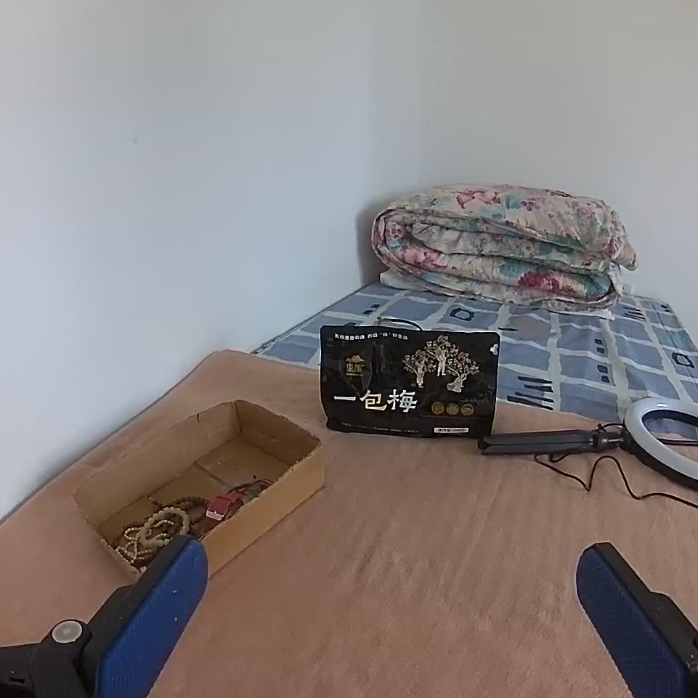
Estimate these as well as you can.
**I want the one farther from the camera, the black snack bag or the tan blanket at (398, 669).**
The black snack bag.

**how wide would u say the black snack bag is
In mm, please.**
143 millimeters.

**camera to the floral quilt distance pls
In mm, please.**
1121 millimeters.

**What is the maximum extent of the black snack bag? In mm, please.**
234 millimeters.

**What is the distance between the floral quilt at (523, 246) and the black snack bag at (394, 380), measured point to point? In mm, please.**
756 millimeters.

